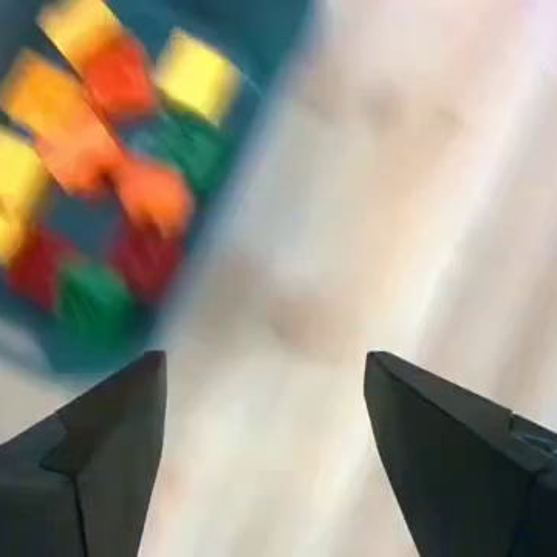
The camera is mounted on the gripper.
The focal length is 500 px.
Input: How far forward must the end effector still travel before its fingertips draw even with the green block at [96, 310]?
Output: ~13.9 centimetres
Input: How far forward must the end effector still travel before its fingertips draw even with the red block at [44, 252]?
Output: ~14.9 centimetres
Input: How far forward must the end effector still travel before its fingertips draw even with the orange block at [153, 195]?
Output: ~15.0 centimetres
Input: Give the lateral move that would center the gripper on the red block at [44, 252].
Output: 10.2 centimetres to the left
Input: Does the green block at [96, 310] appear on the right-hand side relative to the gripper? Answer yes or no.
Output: no
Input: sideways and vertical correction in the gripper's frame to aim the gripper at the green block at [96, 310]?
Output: 7.5 centimetres to the left, 4.5 centimetres down
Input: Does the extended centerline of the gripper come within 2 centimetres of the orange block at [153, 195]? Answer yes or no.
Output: no
